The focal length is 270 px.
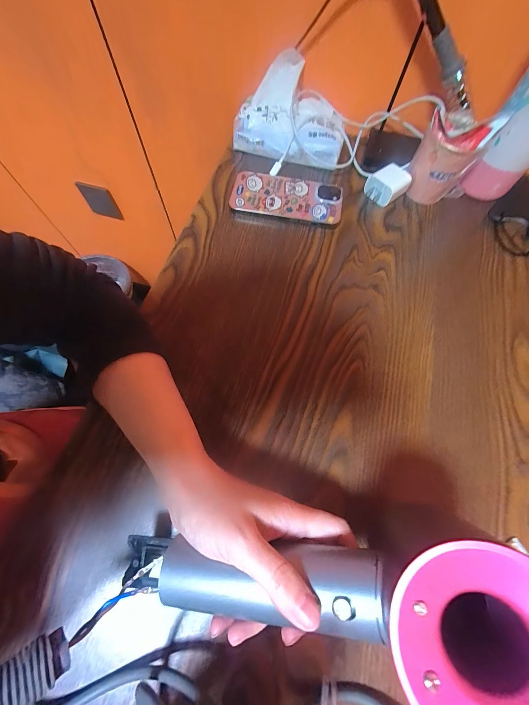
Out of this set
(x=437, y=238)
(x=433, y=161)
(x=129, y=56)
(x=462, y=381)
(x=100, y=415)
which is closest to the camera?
(x=100, y=415)

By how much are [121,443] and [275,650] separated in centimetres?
20.1

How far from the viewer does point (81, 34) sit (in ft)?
1.57

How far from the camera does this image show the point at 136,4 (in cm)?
36.5

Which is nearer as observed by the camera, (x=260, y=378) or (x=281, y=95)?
(x=260, y=378)

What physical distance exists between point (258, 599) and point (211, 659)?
9.5cm

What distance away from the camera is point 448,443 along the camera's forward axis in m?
0.25

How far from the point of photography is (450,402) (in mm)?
267

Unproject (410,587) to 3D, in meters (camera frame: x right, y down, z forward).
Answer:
(0.064, 0.103, 0.116)

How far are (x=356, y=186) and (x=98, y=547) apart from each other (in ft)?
1.63

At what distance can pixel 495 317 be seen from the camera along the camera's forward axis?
0.30 m

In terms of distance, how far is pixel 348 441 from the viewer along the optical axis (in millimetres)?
250

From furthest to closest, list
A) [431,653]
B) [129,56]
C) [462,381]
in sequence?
[129,56] → [462,381] → [431,653]

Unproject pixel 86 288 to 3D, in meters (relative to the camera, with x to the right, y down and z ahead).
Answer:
(-0.156, -0.056, 0.233)

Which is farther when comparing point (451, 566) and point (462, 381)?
point (462, 381)

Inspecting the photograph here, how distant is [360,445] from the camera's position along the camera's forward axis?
249 mm

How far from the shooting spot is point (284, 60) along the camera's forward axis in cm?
32.0

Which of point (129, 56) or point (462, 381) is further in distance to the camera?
point (129, 56)

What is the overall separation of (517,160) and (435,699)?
0.48 metres

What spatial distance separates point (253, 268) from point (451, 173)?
10.19 inches

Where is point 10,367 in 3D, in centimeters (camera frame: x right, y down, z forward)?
(-47.7, 2.7, 50.0)

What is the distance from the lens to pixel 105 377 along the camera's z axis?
0.21m

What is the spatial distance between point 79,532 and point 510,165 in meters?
0.59
